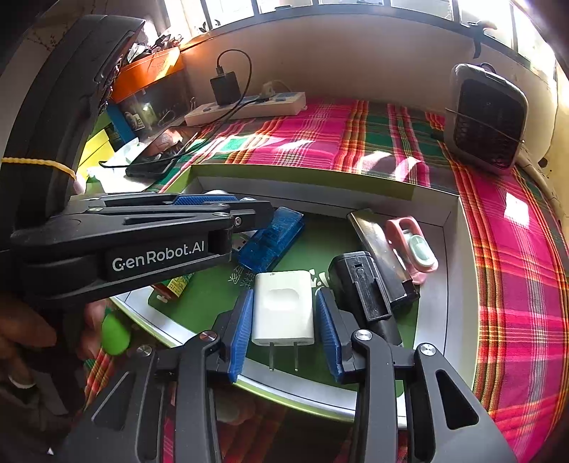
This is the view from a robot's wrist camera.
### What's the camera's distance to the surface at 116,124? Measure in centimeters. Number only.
39.7

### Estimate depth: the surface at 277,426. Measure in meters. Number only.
0.087

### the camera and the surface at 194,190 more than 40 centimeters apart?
no

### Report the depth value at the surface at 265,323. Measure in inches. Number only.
4.1

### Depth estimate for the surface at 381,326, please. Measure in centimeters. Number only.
9.4

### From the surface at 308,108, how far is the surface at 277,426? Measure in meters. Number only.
0.434

